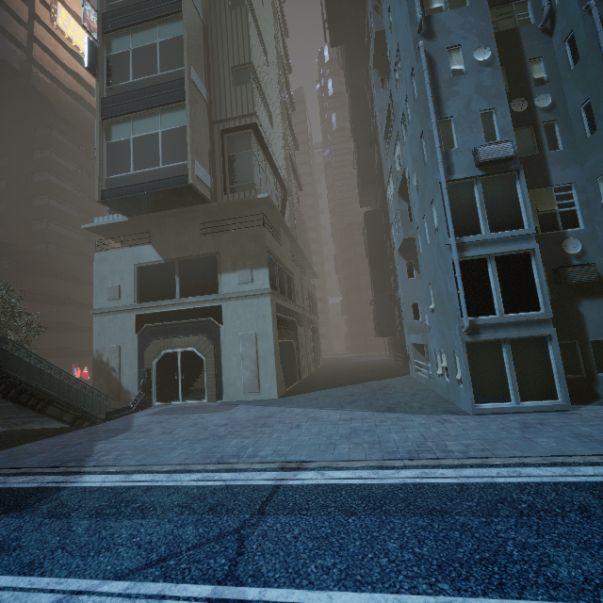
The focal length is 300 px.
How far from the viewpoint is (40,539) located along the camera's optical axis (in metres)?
5.25

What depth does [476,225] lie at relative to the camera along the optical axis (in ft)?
36.8

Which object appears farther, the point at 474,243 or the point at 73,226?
the point at 73,226

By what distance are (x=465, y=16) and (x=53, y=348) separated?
145 feet

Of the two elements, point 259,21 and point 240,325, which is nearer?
point 240,325

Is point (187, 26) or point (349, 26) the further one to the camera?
point (349, 26)

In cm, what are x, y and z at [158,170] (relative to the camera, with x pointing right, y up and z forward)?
(-817, 752, 1725)

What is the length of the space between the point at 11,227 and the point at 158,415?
36598 millimetres

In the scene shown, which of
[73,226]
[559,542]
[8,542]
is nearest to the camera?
[559,542]

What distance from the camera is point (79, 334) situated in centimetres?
3616

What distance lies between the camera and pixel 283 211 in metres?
26.2

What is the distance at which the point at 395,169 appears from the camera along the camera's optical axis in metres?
19.2

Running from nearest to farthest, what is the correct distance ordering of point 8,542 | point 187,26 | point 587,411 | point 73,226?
1. point 8,542
2. point 587,411
3. point 187,26
4. point 73,226

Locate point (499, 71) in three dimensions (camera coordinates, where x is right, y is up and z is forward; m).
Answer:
(7.65, 8.89, 11.63)

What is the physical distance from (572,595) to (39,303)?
4203 centimetres

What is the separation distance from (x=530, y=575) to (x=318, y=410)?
9.83 m

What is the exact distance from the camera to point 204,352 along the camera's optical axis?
59.3 ft

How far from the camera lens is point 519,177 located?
11023 mm

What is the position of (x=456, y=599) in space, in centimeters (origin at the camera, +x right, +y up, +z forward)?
(173, -333, 337)

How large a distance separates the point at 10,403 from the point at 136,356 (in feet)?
22.8

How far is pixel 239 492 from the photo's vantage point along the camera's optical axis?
634 centimetres

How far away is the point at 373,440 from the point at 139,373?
51.6 ft

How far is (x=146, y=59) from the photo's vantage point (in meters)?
18.4
